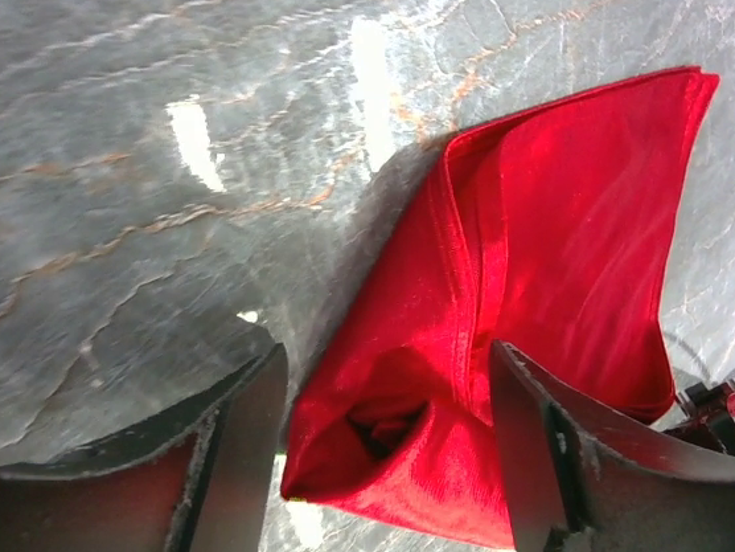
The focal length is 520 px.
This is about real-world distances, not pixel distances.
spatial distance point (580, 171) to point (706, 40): 10.7cm.
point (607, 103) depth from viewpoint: 20.7cm.
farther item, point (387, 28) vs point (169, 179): Point (387, 28).
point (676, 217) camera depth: 28.6cm.
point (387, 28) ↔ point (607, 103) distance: 11.4cm.
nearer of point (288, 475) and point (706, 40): Point (288, 475).
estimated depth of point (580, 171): 20.9cm.
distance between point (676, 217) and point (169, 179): 27.6cm.
